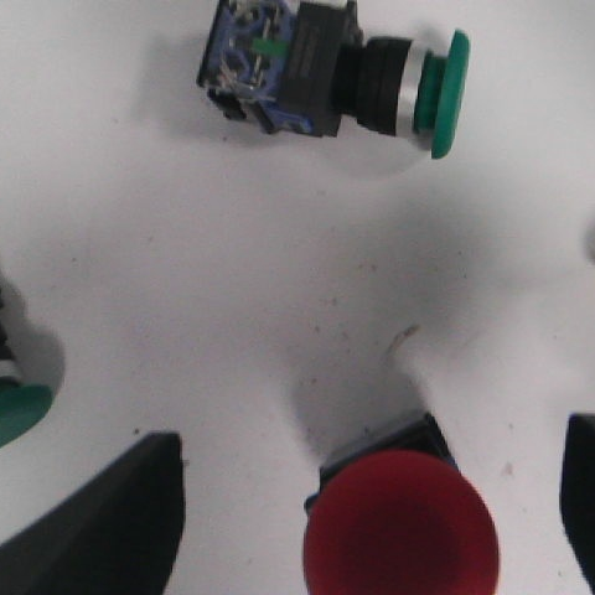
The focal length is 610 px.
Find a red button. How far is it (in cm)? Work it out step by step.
Pixel: (401, 526)
Opposite edges: (309, 523), (492, 523)
Size in pixels = 492 − 309 = 183 px
Actual size ≈ 3.6 cm
Distance = focal length × actual size ÷ size in pixels = 610 × 3.6 ÷ 183 = 12.0 cm
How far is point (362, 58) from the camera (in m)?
0.176
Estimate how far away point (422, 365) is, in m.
0.198
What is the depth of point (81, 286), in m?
0.199
